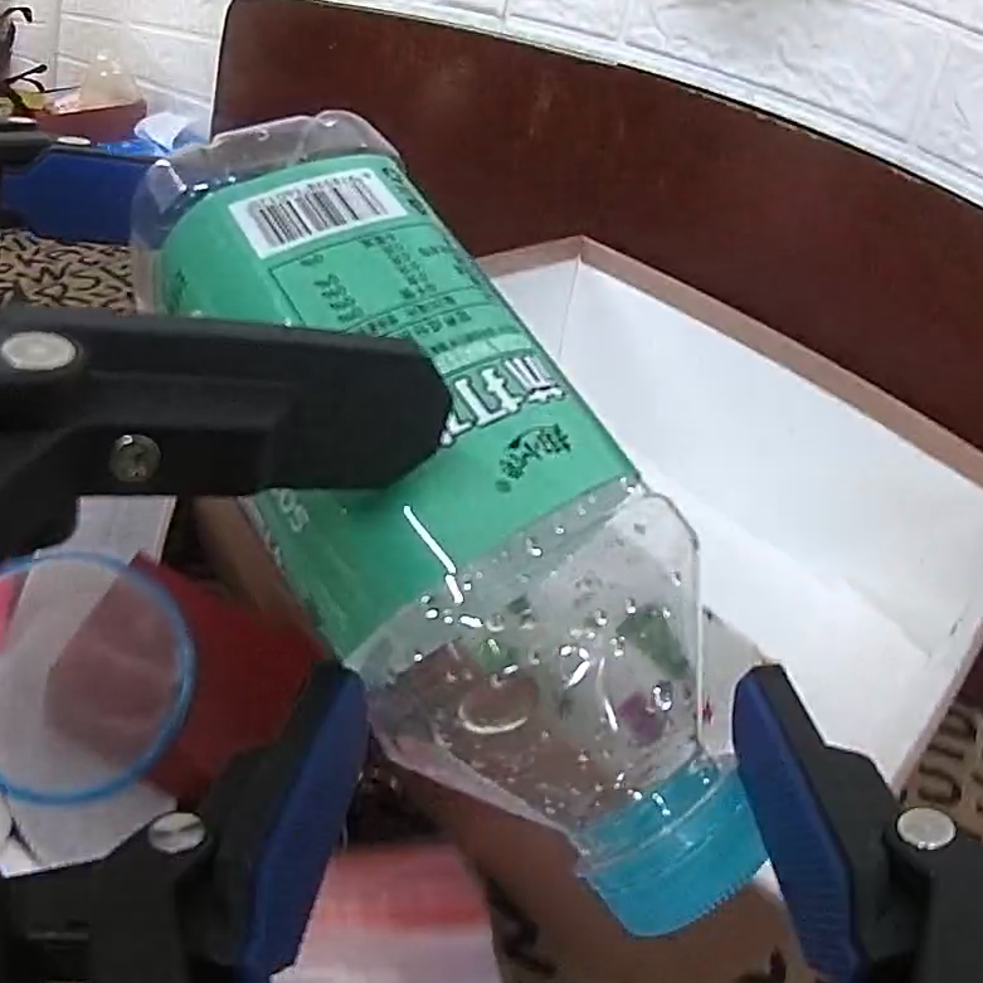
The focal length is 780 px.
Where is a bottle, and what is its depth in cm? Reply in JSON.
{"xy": [509, 598], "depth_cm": 10.8}
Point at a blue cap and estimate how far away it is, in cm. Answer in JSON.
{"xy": [684, 848], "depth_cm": 11.2}
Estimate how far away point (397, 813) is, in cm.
28.1
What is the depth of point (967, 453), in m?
0.33
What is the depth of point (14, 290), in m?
0.52
